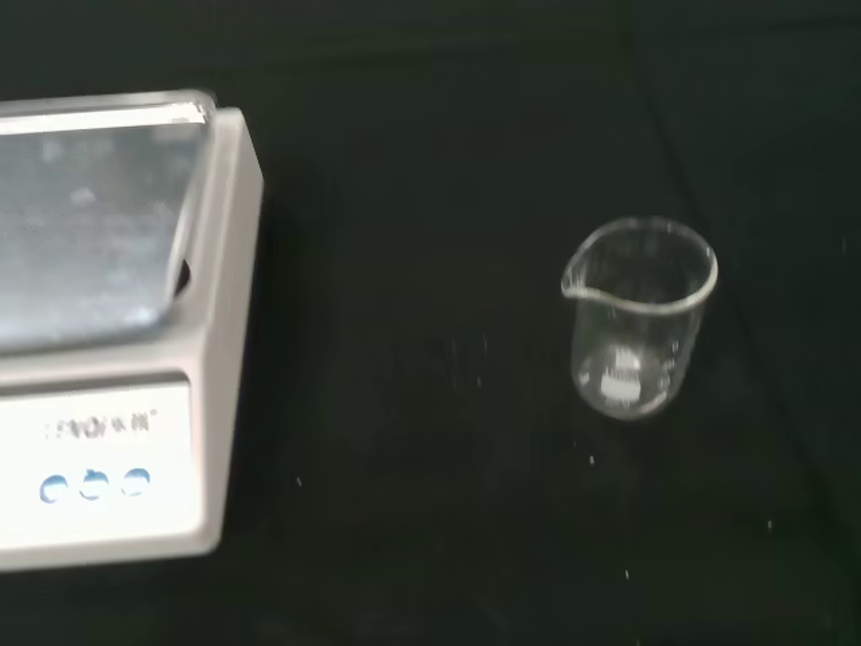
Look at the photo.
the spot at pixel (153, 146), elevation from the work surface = 6.9 centimetres
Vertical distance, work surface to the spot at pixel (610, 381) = 2.2 centimetres
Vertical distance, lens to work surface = 31.1 centimetres
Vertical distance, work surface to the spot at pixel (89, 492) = 3.4 centimetres
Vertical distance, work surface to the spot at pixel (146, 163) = 6.9 centimetres
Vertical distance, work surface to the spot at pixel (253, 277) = 0.0 centimetres
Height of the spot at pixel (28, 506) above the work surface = 3.3 centimetres
